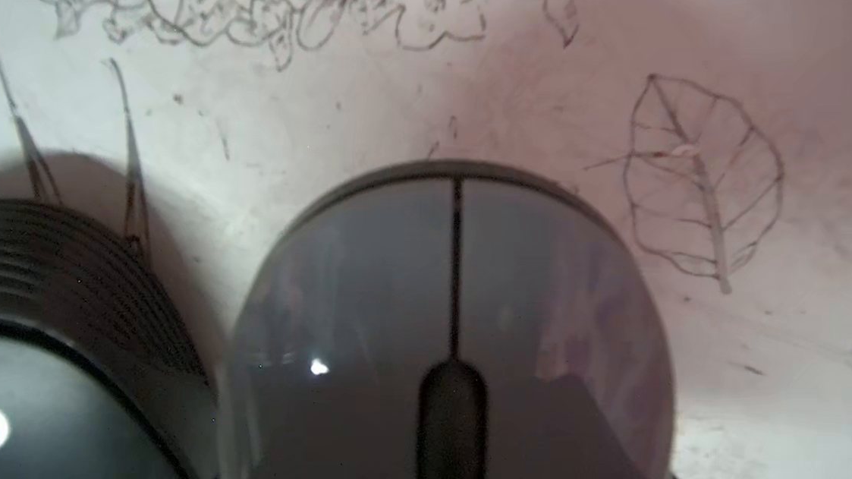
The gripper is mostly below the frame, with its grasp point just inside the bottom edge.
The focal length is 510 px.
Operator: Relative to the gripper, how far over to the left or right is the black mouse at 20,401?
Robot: 7.5 cm left.
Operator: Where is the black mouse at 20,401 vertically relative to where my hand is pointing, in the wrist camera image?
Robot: 1.5 cm up.
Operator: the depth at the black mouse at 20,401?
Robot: 9.0 cm.
